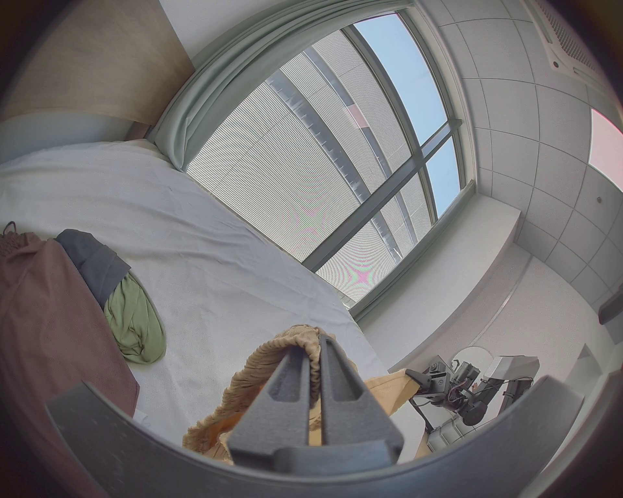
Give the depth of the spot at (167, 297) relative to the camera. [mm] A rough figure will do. The camera is 281 millimeters from the spot at (167, 297).
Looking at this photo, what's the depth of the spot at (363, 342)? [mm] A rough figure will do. 1092 millimeters from the camera.
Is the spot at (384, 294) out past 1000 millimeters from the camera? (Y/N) Y
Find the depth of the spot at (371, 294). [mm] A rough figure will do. Estimated at 2003 millimeters.
